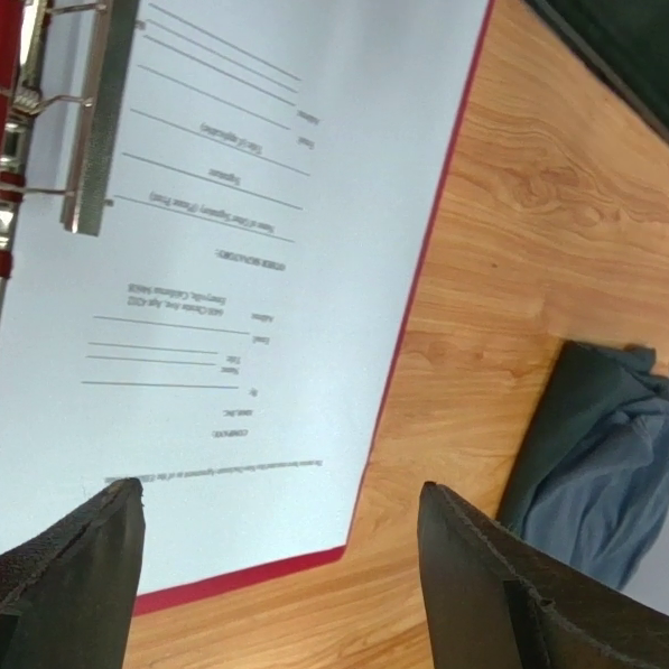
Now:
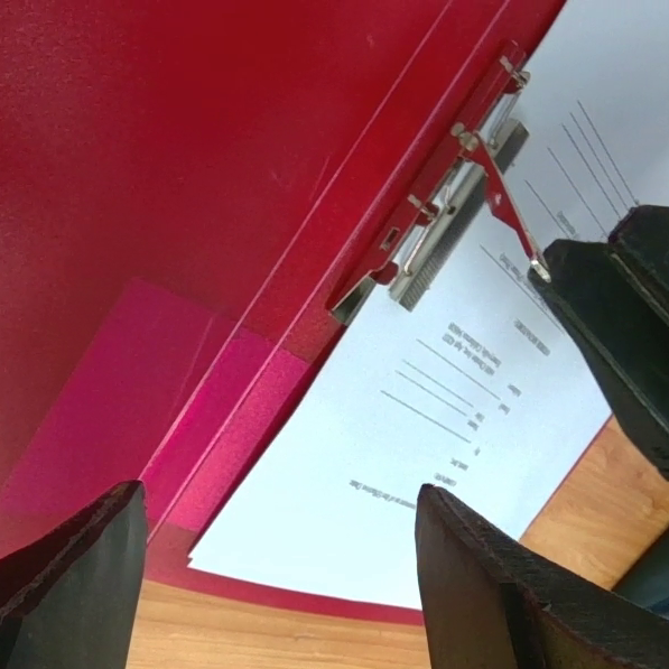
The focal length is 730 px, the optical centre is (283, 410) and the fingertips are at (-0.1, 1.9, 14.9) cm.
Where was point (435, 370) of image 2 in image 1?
[140, 337]
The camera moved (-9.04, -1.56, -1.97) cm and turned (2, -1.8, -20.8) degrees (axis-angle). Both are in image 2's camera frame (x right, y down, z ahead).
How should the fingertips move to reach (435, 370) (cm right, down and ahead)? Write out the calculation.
Same point in image 1: (140, 337)
Lens distortion: small
With the camera's turn undone = (140, 337) rotated by (-2, 1.8, 20.8) degrees = (194, 321)
Shift in x = 194 - 435 = -241 px
Pixels from centre = 194 - 283 = -89 px
Depth = (focal length × move right - pixels from centre × move ahead) / shift = (730 × (-9.04) - (-89) × (-1.97)) / (-241) = (-6599.2 - 175.33) / (-241) = -6774.53 / (-241) = 28.1 cm
Right of the camera = (x - centre x) × depth / focal length = (435 - 283) × 28.1 / 730 = 5.9 cm
Down from the camera = (y - centre y) × depth / focal length = (370 - 410) × 28.1 / 730 = -1.5 cm
Offset = (right, down, depth) - fingertips = (5.9, -1.5, 28.1) - (-0.1, 1.9, 14.9) = (6.0, -3.4, 13.2) cm
Between the fingers? no
